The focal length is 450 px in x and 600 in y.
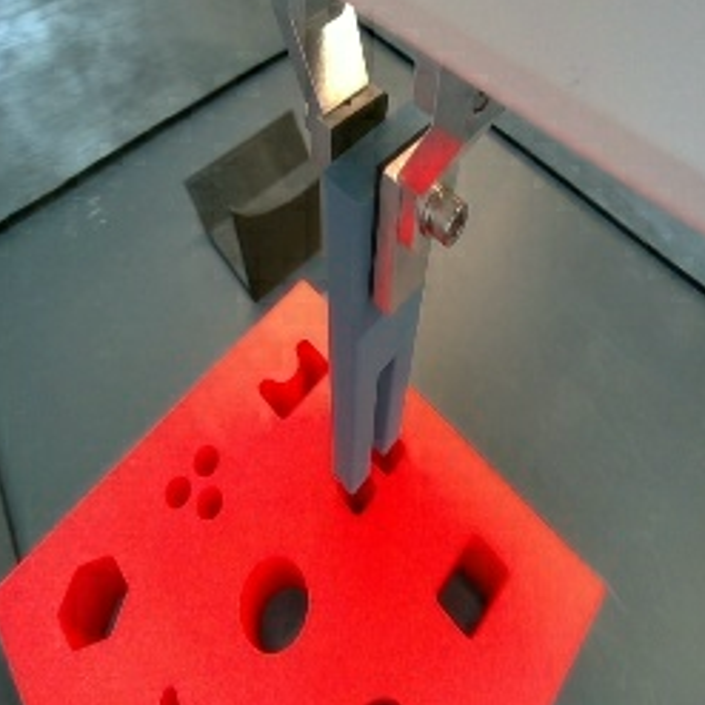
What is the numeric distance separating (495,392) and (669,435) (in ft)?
0.392

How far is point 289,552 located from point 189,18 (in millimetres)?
463

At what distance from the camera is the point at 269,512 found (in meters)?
0.247

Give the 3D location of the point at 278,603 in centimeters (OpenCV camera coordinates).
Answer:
(-4.5, 11.4, 26.7)

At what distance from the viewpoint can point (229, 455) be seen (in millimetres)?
263

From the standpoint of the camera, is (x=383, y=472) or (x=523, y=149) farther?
(x=523, y=149)

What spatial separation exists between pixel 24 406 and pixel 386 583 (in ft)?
0.990

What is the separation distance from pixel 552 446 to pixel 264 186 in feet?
0.997

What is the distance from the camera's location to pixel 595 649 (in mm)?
259

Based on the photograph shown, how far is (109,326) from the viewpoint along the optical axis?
373 millimetres

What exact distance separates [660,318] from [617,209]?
0.087 meters

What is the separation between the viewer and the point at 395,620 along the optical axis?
222 mm

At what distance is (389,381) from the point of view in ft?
0.675

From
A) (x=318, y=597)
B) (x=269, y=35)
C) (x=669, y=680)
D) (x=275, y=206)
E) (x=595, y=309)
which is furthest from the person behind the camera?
(x=269, y=35)

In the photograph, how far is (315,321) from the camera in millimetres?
304

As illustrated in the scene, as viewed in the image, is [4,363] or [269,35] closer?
[4,363]

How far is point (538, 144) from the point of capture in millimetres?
444

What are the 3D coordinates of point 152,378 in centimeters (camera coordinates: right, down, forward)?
(-15.8, 1.5, 34.9)

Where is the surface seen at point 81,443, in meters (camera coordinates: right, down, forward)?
(-0.201, 0.051, 0.325)

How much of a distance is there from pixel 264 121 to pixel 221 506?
1.133 feet

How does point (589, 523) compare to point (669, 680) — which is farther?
point (589, 523)

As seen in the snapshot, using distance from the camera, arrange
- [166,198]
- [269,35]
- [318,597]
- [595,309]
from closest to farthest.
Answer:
[318,597]
[595,309]
[166,198]
[269,35]

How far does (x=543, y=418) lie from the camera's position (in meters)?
0.324
